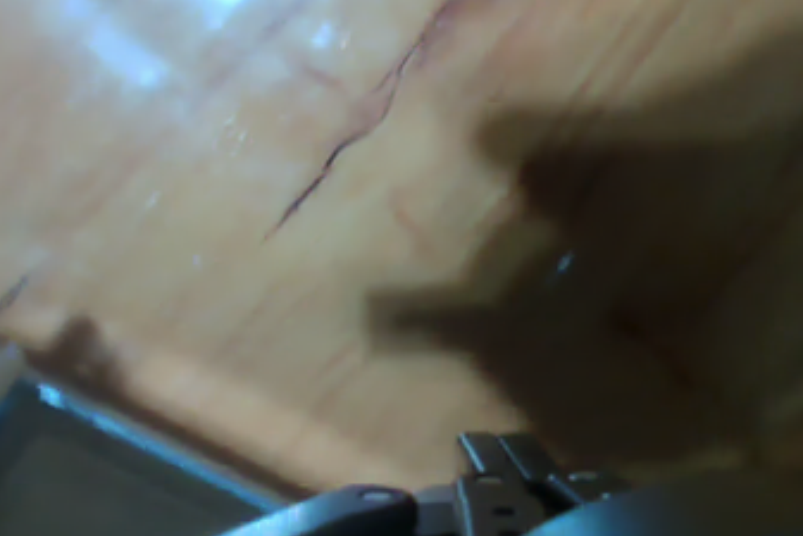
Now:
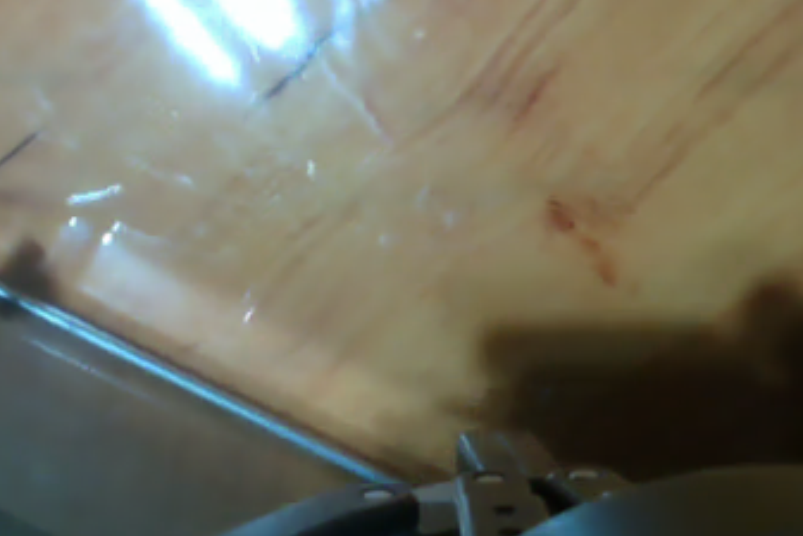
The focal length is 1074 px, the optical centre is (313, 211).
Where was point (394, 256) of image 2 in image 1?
[441, 375]
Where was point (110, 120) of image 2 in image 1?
[109, 257]
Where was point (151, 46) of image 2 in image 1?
[145, 172]
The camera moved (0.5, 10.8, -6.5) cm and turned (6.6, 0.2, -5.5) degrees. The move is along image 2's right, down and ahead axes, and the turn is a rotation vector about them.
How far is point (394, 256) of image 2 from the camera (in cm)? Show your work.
In image 1: (441, 375)
Lens distortion: small
Corrected for the turn = (441, 375) rotated by (-6.6, -0.2, 5.5) degrees = (418, 516)
Disparity in y = 516 - 256 = 260 px
Pixels from centre = 516 - 211 = 305 px
Depth = (focal length × move down - pixels from centre × move ahead) / disparity = (1074 × 10.8 - 305 × (-6.5)) / 260 = (11599.2 - (-1982.5)) / 260 = 13581.7 / 260 = 52.2 cm
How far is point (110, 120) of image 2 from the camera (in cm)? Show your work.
In image 1: (109, 257)
Lens distortion: small
Corrected for the turn = (109, 257) rotated by (-6.6, -0.2, 5.5) degrees = (93, 362)
Disparity in y = 362 - 120 = 242 px
Pixels from centre = 362 - 211 = 151 px
Depth = (focal length × move down - pixels from centre × move ahead) / disparity = (1074 × 10.8 - 151 × (-6.5)) / 242 = (11599.2 - (-981.5)) / 242 = 12580.7 / 242 = 52.0 cm
